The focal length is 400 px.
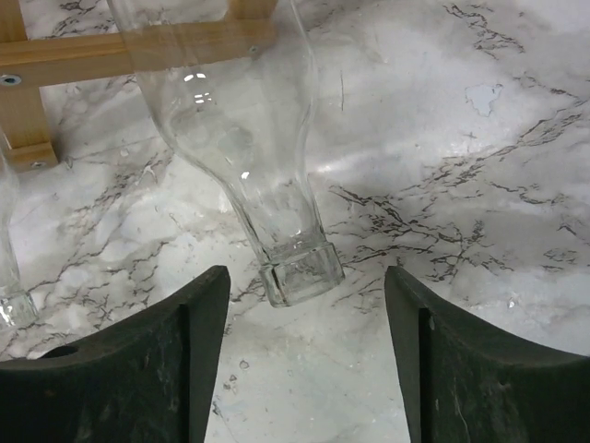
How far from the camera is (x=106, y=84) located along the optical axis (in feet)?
0.805

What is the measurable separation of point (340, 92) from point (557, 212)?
0.120m

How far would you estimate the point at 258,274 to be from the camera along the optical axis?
228mm

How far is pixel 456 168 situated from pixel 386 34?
0.245ft

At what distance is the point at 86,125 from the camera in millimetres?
253

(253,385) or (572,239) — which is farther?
(253,385)

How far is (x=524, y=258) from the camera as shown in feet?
0.609

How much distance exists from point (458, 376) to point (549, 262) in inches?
5.70

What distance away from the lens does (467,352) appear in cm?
6.9

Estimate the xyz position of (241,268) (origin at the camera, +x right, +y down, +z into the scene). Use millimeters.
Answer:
(-30, 27, 231)

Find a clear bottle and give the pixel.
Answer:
(244,138)

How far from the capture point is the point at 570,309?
0.182m

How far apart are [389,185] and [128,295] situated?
17.4 cm

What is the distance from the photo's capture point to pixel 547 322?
0.608 feet

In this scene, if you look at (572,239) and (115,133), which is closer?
(572,239)

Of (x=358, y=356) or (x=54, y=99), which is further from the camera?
(x=54, y=99)

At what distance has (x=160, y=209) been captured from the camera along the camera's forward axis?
0.243m

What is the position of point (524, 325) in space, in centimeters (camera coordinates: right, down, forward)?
(11.3, 5.1, 18.8)
